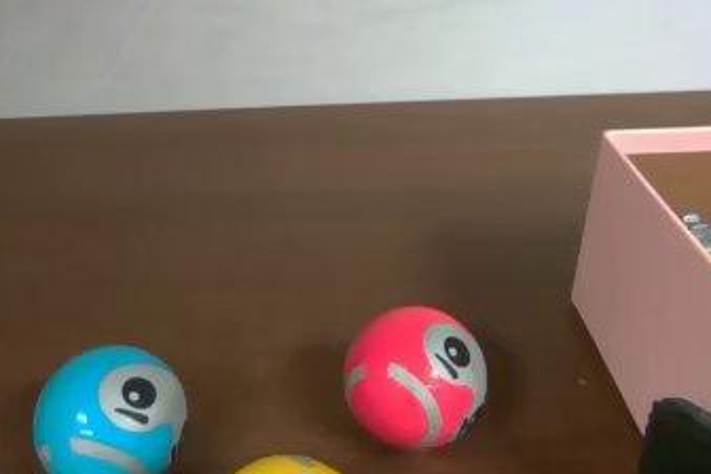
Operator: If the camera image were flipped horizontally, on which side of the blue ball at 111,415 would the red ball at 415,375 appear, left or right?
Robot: left
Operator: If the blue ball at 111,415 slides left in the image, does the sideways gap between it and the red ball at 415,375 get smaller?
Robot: no
